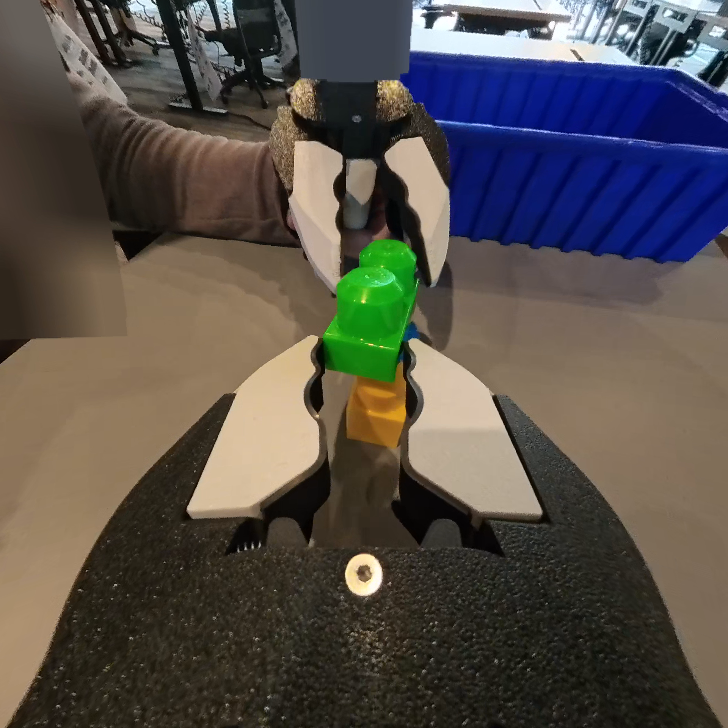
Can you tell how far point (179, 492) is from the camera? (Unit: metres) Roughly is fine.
0.06m.
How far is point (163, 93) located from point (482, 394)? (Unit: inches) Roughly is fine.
170in.
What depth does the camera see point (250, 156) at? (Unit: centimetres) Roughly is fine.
27cm.
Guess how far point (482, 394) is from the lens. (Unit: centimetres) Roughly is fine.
9cm.
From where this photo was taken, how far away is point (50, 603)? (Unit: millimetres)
138mm.
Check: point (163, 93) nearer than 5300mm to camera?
Yes.
